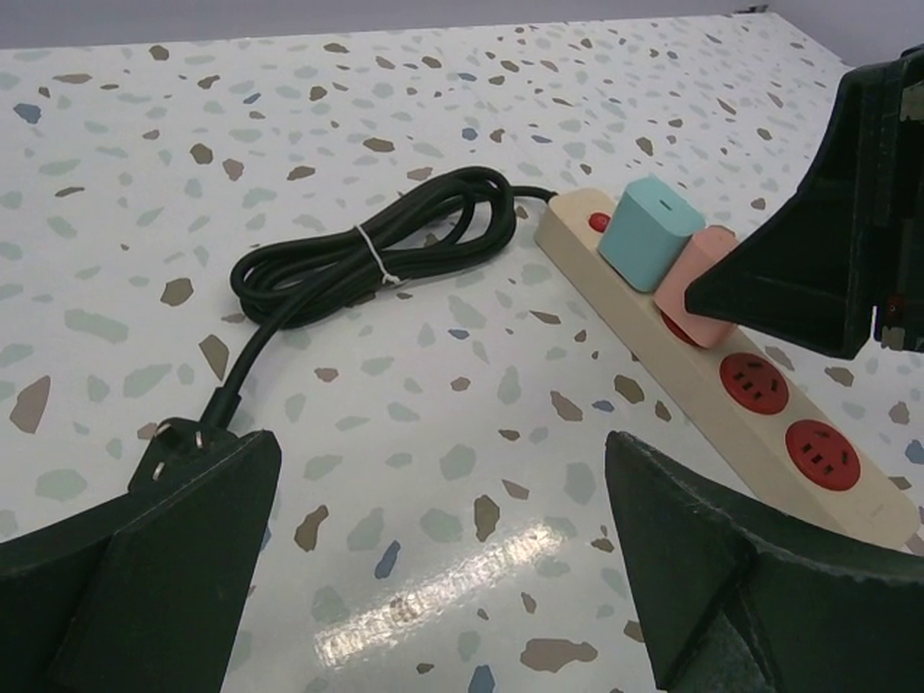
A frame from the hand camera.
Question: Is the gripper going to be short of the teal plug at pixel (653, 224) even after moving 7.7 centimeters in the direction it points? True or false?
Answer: True.

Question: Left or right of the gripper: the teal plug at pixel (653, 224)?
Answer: right

